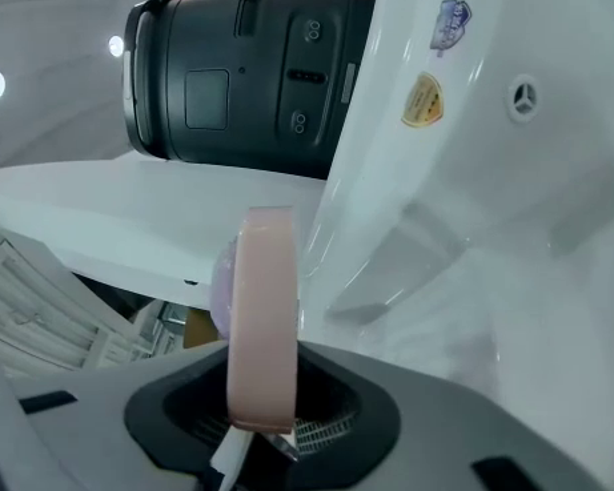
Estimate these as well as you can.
z offset point <191, 71> from the dish seen at <264, 306>: 276 millimeters
camera range to point <157, 198>: 351 millimeters
d(the dish seen at <264, 306>, point <191, 71>): 606 millimeters
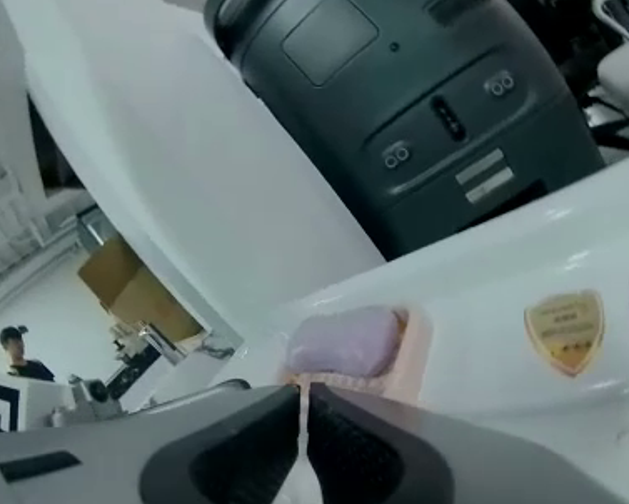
z offset point <119, 264> from the dark bin seen at <394, 57>: 681 millimeters
camera range to point <389, 256>: 541 millimeters
d(point <327, 42>, the dark bin seen at <394, 57>): 123 millimeters
